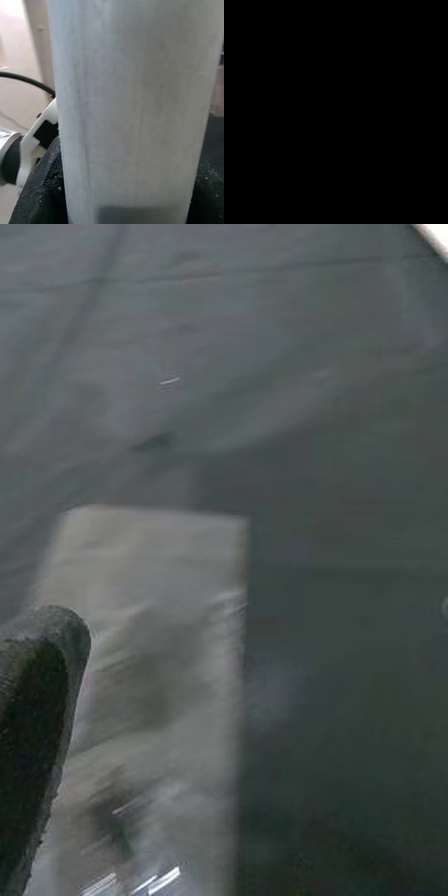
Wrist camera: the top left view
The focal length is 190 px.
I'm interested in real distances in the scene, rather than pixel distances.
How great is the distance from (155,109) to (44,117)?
135 millimetres

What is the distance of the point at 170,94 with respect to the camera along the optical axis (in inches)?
1.89

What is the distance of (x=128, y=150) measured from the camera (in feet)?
0.173

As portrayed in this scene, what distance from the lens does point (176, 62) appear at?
0.045 meters

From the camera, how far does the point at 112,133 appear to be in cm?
5.1

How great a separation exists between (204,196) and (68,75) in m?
0.056

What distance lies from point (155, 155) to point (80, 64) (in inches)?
1.25

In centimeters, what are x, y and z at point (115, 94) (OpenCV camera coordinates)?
(0.1, -0.4, 4.7)

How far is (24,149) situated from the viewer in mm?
171

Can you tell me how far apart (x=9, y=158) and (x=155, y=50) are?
0.205 meters

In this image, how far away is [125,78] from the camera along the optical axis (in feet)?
0.150

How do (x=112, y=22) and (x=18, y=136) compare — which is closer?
(x=112, y=22)

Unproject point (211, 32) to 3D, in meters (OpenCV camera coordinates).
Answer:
(0.023, -0.019, 0.046)

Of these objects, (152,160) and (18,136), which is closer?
(152,160)

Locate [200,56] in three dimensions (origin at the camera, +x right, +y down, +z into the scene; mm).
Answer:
(21, -14, 47)

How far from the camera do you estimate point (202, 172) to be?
0.222 ft

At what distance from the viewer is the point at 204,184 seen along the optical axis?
6.4 centimetres

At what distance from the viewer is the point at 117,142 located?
0.052 meters

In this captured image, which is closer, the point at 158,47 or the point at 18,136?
the point at 158,47

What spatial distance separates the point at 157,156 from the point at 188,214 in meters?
0.028

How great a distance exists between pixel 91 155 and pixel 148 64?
3.0 centimetres
